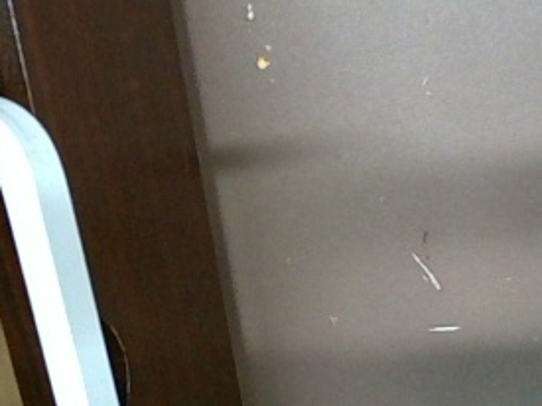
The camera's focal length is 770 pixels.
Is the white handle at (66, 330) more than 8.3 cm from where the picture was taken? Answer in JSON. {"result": true}
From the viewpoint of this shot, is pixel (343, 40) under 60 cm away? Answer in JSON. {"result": true}
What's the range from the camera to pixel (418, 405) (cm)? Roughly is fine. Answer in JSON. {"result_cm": 30}
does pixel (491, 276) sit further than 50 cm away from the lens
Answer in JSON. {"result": false}
